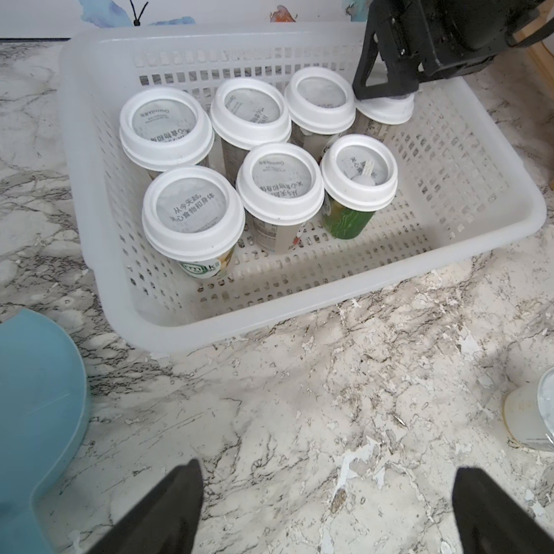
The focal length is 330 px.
Question: Going sideways, which direction moves the gripper toward the white perforated basket @ column 305, row 275: right or left?
Answer: left

Question: Does the seventh cup appear to the left of the jaws? Reply YES or NO.
Answer: NO

Question: Which vertical direction in the image is the white perforated basket @ column 305, row 275 from the seventh cup? Answer up or down.
Answer: down

